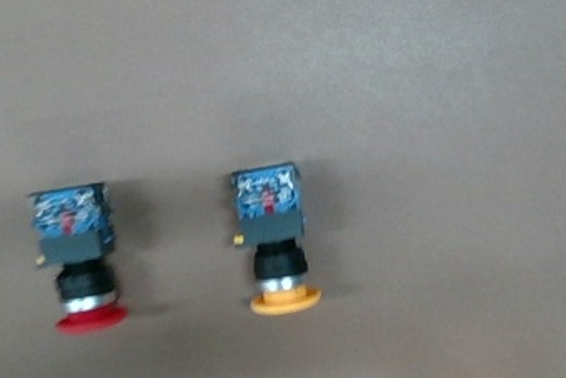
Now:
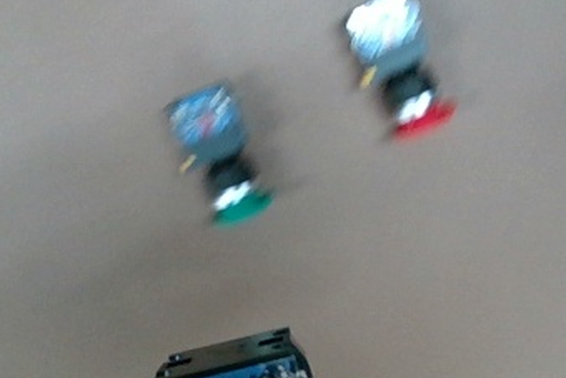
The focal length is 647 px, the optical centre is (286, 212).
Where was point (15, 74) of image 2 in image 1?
out of view
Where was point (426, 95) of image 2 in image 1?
[94, 298]
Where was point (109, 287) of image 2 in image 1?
out of view
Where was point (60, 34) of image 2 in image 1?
out of view
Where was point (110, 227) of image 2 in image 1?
out of view
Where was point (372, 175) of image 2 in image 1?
[42, 355]
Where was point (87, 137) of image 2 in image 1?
out of view
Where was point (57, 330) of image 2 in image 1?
out of view
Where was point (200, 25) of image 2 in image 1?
out of view
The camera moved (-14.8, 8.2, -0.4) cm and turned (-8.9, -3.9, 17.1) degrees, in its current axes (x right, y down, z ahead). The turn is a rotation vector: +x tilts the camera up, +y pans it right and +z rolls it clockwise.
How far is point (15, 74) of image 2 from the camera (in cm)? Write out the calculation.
Match in image 1: out of view, so can't triangulate
Depth by eye ≈ 38.1 cm
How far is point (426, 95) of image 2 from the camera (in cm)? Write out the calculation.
Match in image 1: (94, 298)
Lens distortion: small
Corrected for the turn = (94, 298) rotated by (8.9, 3.9, -17.1) degrees = (161, 242)
Parallax in x = 161 − 426 = -265 px
Pixels from centre = 161 − 286 = -125 px
Depth = (focal length × move right − pixels from centre × move ahead) / parallax = (647 × (-14.8) − (-125) × (-0.4)) / (-265) = (-9575.6 − 50) / (-265) = -9625.6 / (-265) = 36.3 cm
